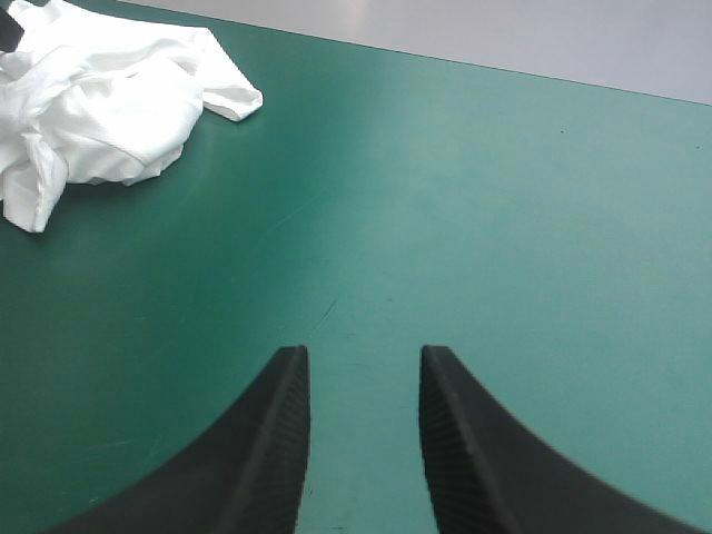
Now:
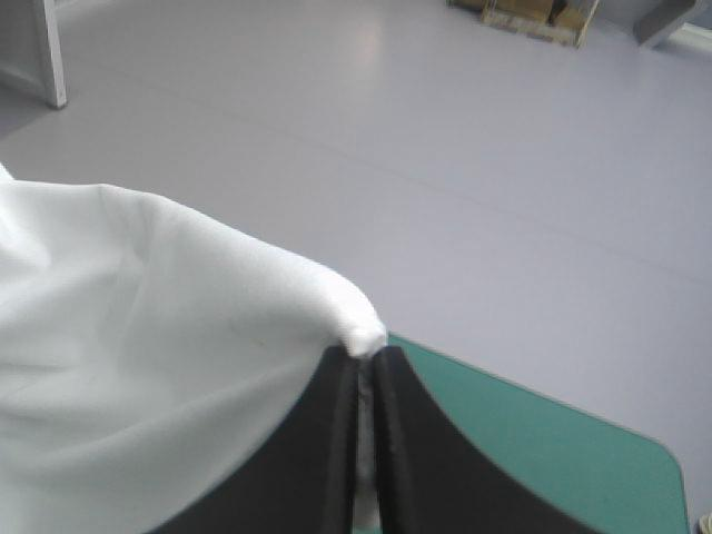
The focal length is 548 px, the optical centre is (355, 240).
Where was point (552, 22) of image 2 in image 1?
out of view
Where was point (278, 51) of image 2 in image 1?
out of view
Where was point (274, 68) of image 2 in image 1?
out of view
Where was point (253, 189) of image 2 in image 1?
hidden
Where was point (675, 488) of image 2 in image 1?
out of view
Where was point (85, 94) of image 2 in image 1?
hidden
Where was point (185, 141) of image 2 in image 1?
hidden
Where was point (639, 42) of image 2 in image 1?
out of view
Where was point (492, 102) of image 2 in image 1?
out of view
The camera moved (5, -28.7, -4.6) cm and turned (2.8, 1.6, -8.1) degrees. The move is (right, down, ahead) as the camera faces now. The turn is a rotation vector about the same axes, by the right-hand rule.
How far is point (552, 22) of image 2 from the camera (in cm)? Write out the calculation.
In image 1: out of view, so can't triangulate
Depth by eye ≈ 446.9 cm
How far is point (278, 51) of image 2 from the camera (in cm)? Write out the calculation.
In image 1: out of view, so can't triangulate
Depth by eye ≈ 330.2 cm
